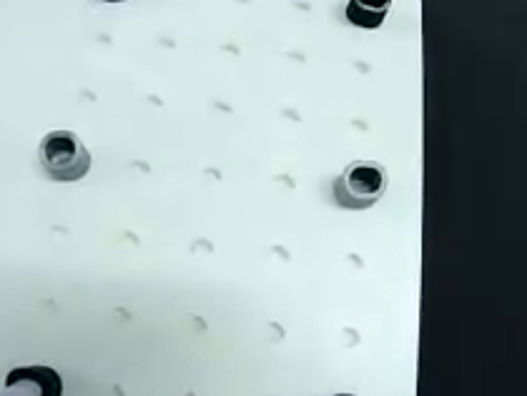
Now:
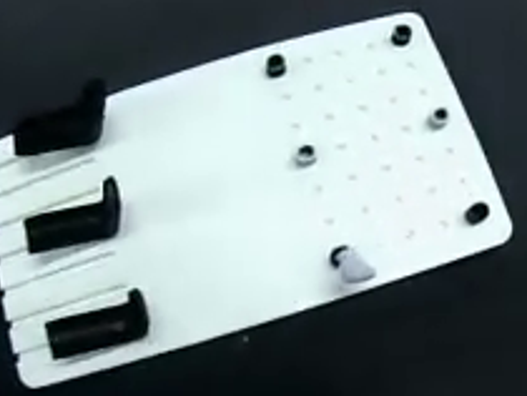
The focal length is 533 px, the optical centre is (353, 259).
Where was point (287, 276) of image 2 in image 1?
out of view
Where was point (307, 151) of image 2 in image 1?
[65, 148]
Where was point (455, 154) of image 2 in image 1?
[362, 272]
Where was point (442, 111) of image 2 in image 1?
[373, 174]
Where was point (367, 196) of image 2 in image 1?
[141, 288]
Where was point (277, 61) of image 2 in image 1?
out of view
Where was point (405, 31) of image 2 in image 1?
out of view
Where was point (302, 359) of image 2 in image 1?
out of view
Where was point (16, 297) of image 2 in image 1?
out of view
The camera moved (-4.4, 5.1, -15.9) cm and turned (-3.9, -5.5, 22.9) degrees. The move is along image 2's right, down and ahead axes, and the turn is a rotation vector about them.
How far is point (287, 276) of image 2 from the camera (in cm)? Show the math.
Same point in image 1: out of view, so can't triangulate
Estimated depth ≈ 28.2 cm
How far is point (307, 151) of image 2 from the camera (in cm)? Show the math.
Same point in image 1: (65, 148)
Lens distortion: too large to triangulate
Estimated depth ≈ 29.0 cm
